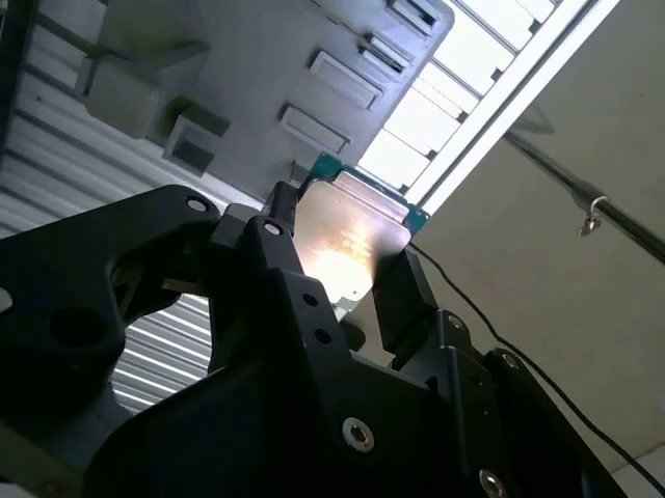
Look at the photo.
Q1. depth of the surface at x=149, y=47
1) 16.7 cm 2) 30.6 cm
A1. 2)

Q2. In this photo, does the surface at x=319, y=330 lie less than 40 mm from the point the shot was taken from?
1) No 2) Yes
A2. 1)

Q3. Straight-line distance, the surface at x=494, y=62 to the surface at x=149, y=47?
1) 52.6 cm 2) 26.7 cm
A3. 2)

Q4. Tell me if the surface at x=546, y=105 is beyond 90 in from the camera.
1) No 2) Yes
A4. 1)

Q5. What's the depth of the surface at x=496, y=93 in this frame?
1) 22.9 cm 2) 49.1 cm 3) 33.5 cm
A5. 3)

